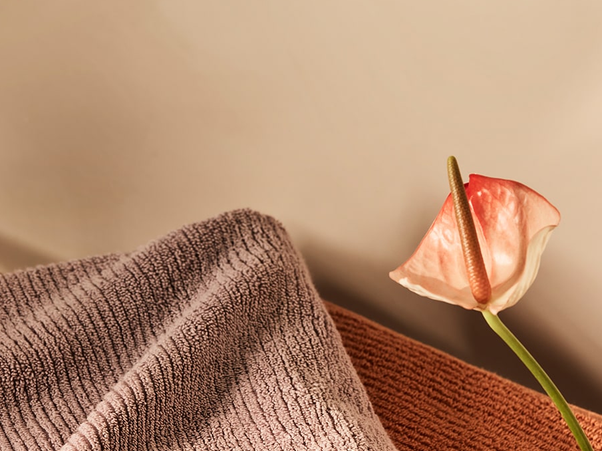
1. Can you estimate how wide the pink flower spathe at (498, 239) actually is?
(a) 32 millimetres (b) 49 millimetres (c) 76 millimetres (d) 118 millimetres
(c)
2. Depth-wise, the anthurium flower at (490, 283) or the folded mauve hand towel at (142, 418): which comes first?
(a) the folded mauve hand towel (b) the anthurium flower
(b)
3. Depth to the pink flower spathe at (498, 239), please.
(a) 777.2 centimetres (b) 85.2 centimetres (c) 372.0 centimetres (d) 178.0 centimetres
(b)
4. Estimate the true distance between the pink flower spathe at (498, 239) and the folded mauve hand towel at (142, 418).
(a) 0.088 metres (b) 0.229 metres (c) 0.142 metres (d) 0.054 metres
(b)
